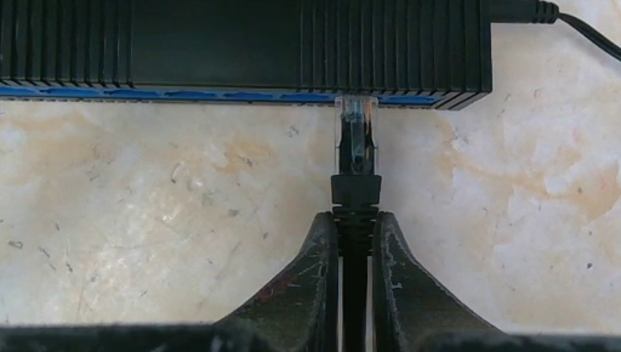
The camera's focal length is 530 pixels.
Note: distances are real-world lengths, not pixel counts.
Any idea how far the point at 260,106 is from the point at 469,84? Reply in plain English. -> Measured in 3D, the distance from the point at 260,106 to the point at 469,84 is 2.4 inches.
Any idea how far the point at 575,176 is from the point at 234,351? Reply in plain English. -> Measured in 3D, the distance from the point at 575,176 to the point at 234,351 is 6.1 inches.
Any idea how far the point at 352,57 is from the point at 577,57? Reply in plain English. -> Measured in 3D, the distance from the point at 352,57 to the point at 577,57 is 3.4 inches.
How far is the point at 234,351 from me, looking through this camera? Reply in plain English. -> Along the camera's viewing axis, the point at 234,351 is 1.4 inches out.
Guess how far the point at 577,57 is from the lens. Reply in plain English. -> Looking through the camera, the point at 577,57 is about 6.4 inches away.
